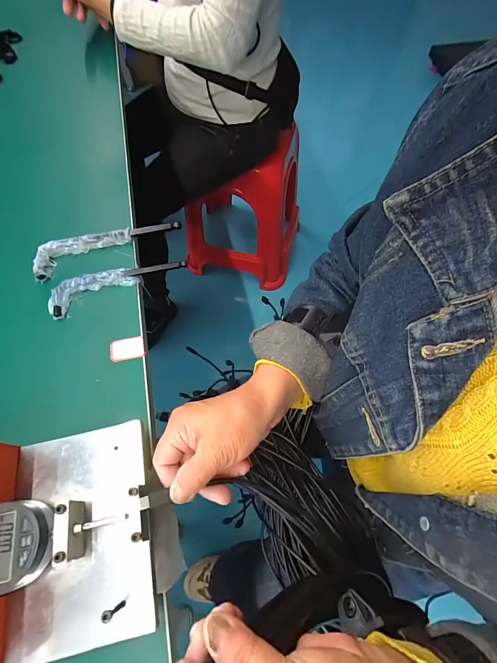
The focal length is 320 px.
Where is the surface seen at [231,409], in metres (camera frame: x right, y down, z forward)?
(-0.013, 0.061, 0.253)

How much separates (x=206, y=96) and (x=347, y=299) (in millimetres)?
643

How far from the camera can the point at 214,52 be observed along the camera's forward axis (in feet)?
1.801

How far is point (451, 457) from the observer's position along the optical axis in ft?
0.639

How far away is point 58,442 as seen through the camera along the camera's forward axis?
0.284 m

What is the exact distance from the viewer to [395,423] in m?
0.211

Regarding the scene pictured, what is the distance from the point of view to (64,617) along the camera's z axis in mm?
230

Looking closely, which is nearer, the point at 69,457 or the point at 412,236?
the point at 412,236

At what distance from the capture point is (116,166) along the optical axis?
689 millimetres

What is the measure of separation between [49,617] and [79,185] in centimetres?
73.5

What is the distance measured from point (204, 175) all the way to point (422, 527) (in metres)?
0.923

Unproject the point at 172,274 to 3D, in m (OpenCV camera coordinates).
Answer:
(-0.290, -0.217, 1.230)

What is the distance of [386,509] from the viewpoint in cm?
25.4

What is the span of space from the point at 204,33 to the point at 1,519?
72.3 cm

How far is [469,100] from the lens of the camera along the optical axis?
0.172 m

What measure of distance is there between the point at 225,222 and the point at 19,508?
1467mm

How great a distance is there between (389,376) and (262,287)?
107.6cm

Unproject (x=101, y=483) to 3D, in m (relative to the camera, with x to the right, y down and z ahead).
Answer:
(-0.121, 0.126, 0.268)

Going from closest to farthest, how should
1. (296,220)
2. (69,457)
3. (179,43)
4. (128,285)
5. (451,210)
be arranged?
(451,210) → (69,457) → (128,285) → (179,43) → (296,220)

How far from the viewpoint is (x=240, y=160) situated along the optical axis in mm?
824

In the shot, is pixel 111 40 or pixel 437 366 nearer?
pixel 437 366

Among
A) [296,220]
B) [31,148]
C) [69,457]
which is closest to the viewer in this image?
[69,457]

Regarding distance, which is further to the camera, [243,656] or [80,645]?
[80,645]
